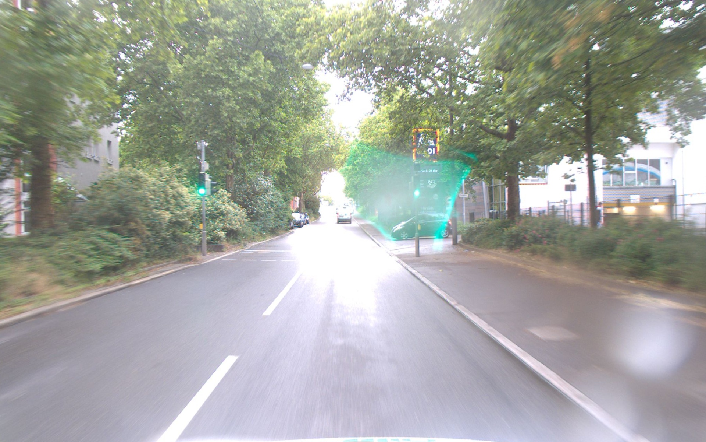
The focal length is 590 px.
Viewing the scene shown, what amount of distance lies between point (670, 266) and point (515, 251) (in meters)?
9.60

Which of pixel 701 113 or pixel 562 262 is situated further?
pixel 562 262

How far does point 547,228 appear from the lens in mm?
19133

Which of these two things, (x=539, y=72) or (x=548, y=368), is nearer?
(x=548, y=368)

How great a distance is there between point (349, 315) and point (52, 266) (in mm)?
5463

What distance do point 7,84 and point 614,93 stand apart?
38.8ft

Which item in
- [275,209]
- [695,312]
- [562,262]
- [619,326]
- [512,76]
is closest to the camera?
[619,326]

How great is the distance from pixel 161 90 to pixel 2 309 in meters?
30.4

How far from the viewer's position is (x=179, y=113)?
32.2 metres

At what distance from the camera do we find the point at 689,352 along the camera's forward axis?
643 cm

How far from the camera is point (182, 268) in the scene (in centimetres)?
1638

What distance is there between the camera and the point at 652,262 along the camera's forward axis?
12002mm

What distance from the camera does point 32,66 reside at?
922 cm

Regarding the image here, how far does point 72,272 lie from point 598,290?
1004cm

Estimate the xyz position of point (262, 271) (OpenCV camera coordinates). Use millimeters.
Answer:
(-2724, 1449, 16759)

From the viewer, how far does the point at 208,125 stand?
28.9m

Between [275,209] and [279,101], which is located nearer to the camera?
[279,101]

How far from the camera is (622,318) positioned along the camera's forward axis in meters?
8.62

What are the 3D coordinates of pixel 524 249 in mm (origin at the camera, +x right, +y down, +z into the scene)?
(5450, 1003, 19483)

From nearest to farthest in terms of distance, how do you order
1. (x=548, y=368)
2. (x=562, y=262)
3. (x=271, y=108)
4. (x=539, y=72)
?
1. (x=548, y=368)
2. (x=539, y=72)
3. (x=562, y=262)
4. (x=271, y=108)

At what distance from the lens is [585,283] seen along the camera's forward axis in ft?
41.9

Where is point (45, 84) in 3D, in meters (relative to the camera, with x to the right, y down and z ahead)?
(-4.82, -1.95, 9.14)

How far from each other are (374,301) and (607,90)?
7.52m
